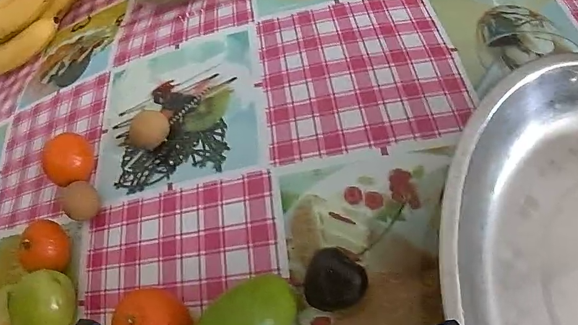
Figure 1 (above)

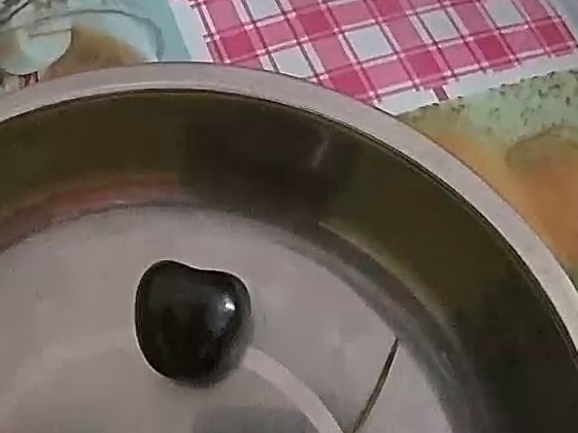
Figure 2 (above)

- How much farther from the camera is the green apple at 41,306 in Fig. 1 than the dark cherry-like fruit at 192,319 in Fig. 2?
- 3.3cm.
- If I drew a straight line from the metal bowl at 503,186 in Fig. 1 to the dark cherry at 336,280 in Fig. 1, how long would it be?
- 9.9cm.
